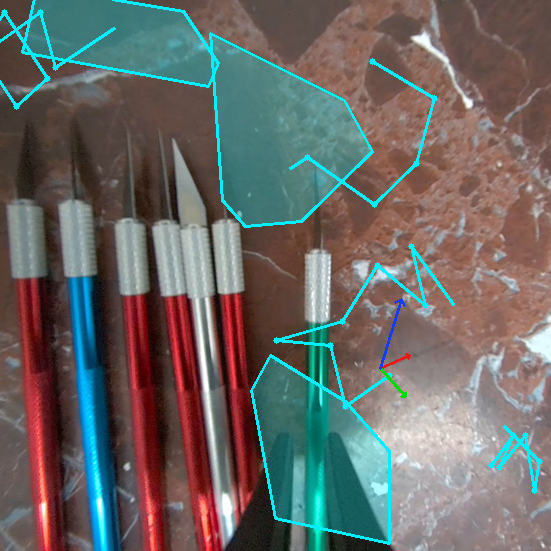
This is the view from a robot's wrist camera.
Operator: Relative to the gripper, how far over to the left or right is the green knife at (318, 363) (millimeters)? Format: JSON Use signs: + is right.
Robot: {"right_mm": 3}
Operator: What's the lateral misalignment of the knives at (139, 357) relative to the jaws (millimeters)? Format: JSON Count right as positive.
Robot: {"right_mm": -52}
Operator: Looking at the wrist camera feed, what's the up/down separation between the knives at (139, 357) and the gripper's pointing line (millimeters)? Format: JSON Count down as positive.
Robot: {"down_mm": -24}
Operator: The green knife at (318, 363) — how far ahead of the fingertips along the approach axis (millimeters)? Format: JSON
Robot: {"result_mm": 13}
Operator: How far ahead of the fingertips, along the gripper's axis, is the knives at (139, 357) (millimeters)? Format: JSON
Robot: {"result_mm": 12}
